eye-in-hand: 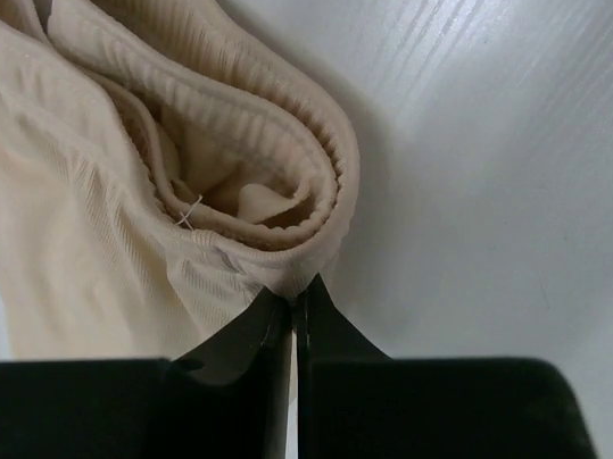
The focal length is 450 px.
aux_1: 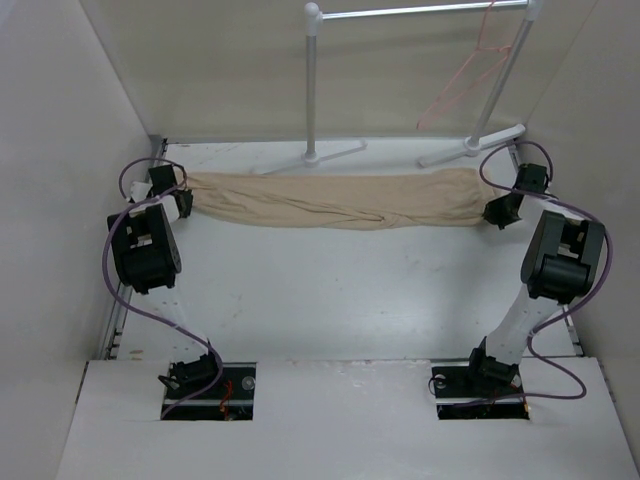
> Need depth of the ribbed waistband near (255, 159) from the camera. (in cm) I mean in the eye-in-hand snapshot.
roughly 14.3 centimetres
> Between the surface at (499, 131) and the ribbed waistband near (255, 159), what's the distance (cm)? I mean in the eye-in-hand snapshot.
roughly 7.2 centimetres
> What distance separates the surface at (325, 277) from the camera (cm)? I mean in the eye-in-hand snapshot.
roughly 15.7 centimetres
